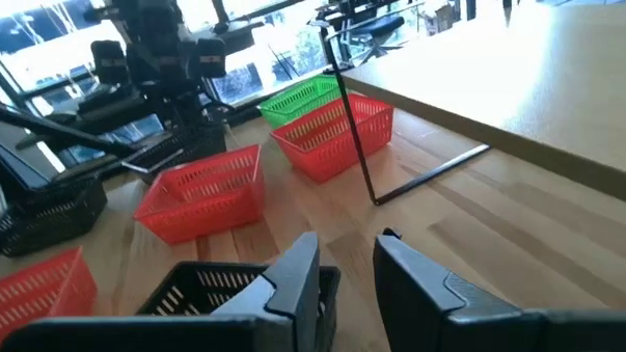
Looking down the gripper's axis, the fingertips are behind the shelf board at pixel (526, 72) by 12 centimeters.
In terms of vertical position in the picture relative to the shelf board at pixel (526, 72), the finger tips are further down.
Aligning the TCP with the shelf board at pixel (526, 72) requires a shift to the right.
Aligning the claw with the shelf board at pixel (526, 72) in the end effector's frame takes 12 centimeters right and 5 centimeters up.
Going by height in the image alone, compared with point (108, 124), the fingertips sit lower.
